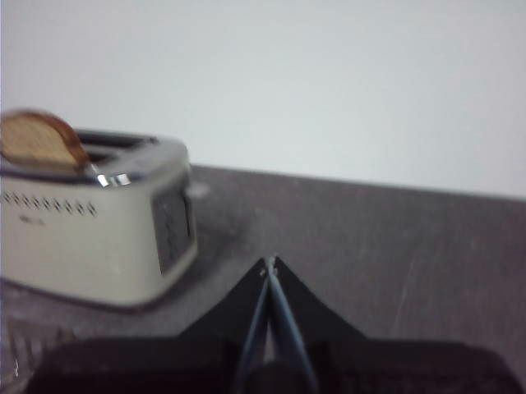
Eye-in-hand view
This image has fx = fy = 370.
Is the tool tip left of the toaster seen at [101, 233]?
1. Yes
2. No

2

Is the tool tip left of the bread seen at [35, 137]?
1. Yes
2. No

2

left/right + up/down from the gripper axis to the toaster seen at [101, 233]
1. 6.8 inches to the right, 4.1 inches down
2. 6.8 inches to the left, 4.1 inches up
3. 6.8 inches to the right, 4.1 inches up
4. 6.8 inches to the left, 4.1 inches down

4

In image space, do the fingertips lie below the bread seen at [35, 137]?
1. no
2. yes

2

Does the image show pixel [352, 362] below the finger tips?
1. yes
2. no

1

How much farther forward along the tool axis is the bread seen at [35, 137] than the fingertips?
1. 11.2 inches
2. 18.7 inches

1

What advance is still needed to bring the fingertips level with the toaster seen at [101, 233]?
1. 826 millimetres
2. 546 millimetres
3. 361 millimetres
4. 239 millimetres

4

